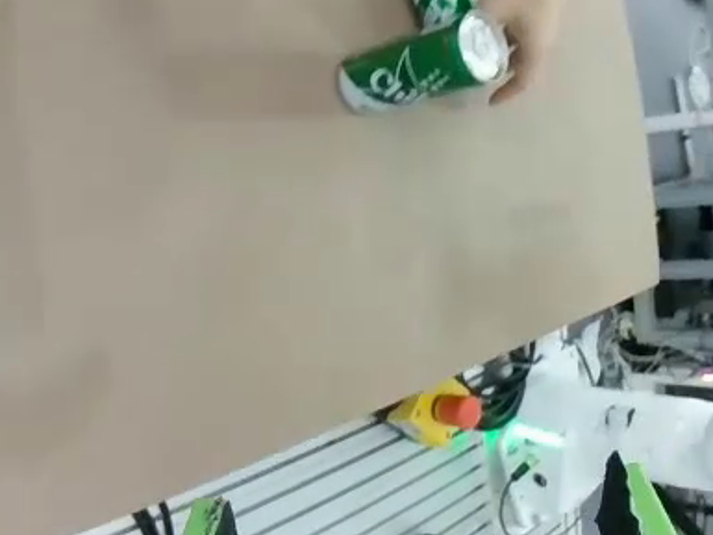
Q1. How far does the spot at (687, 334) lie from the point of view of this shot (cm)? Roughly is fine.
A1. Roughly 261 cm

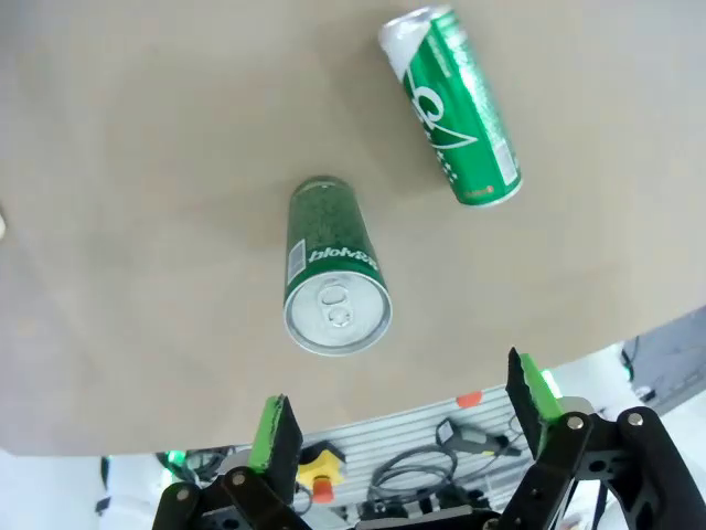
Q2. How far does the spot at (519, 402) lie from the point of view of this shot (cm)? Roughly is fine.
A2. Roughly 13 cm

